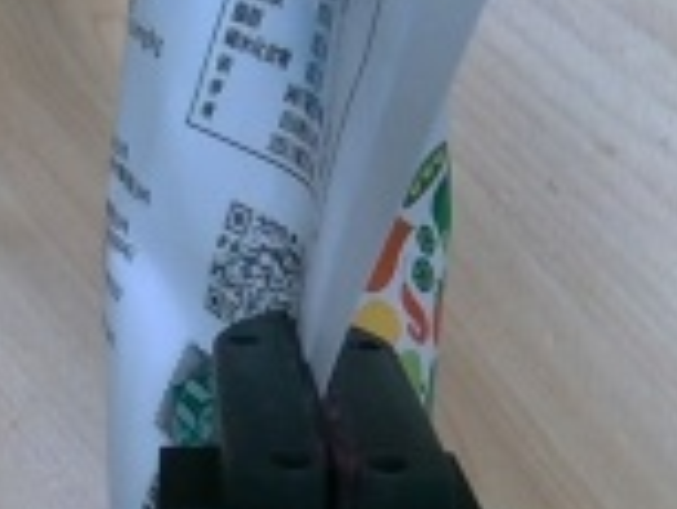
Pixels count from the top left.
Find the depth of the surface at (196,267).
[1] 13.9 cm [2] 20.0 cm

1

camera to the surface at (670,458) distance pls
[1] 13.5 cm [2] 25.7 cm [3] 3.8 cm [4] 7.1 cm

2

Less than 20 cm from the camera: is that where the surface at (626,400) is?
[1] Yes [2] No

2

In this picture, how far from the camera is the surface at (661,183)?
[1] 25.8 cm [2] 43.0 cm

1

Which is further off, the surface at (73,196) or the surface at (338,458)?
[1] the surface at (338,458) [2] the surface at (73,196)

2

